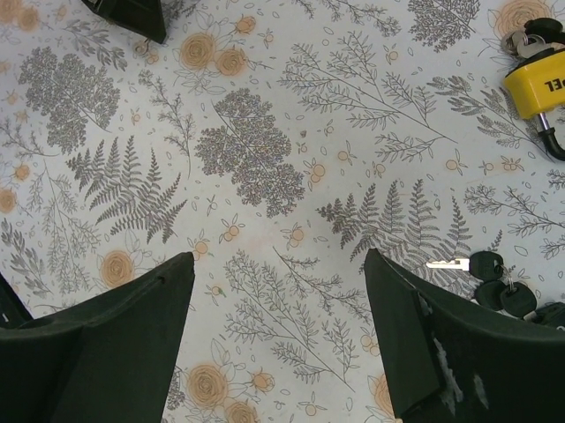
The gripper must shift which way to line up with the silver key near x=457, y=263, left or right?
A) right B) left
A)
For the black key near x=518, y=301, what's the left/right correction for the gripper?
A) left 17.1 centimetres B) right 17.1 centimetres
B)
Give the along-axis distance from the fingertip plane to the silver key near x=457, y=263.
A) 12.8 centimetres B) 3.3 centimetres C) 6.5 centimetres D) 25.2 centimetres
C)
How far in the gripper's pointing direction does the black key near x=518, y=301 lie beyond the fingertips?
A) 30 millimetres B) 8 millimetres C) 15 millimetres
A)
